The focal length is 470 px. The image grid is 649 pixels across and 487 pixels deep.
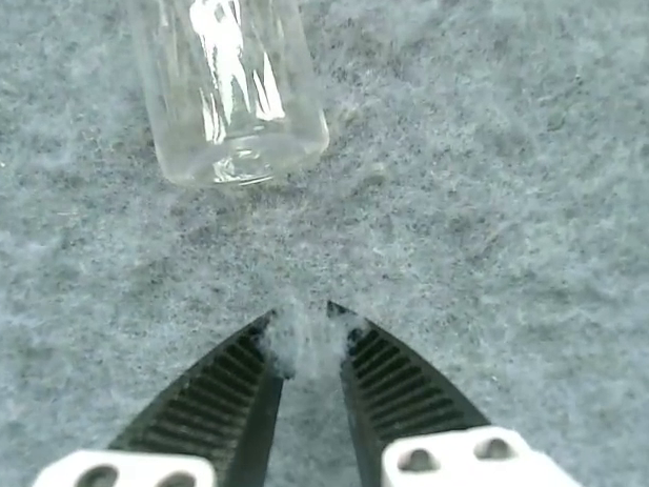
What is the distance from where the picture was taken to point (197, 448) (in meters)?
0.08

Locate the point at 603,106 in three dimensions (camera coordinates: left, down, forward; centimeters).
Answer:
(-7.8, -3.8, 13.4)

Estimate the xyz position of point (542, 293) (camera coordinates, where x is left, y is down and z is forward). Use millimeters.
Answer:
(-60, 14, 131)

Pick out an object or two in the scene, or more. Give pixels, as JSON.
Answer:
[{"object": "uncapped bottle", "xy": [229, 88]}]

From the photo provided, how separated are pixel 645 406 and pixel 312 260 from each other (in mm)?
98

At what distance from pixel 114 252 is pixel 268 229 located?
1.80 inches

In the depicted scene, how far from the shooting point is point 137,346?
0.447 ft

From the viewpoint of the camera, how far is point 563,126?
0.439 feet

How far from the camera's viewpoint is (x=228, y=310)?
0.14 meters

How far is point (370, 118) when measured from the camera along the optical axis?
0.14 m

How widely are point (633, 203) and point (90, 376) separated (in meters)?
0.16

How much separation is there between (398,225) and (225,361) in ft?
0.20

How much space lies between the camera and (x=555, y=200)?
0.435ft

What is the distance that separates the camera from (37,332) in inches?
5.44

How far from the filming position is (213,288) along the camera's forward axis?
13.6 cm
